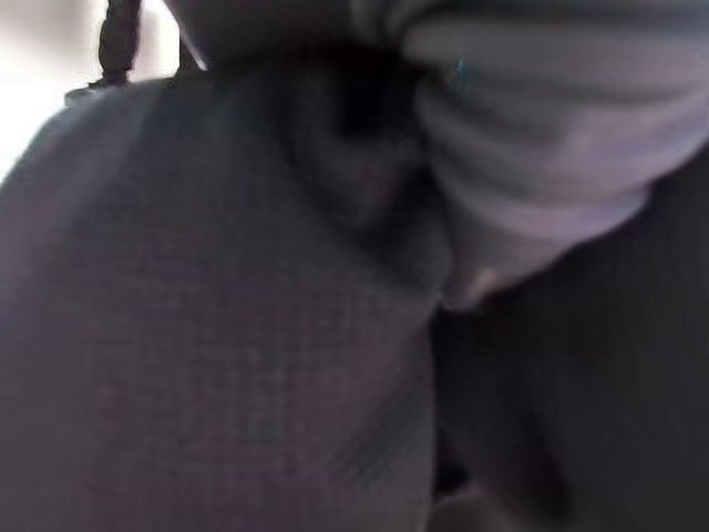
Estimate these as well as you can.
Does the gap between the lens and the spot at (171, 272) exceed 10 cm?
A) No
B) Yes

A) No

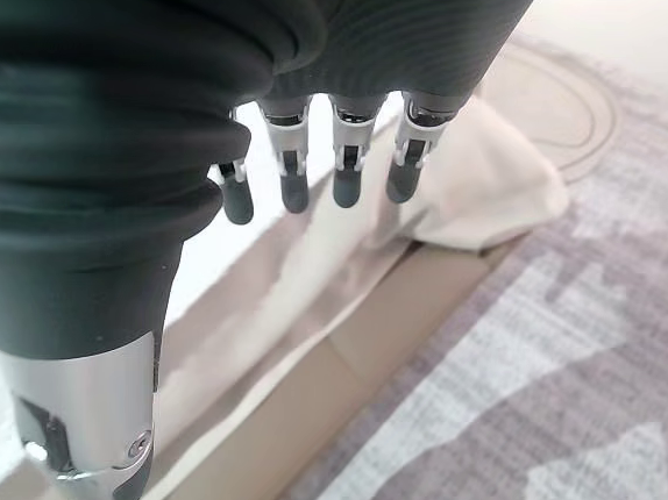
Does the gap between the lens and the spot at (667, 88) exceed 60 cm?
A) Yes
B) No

A) Yes

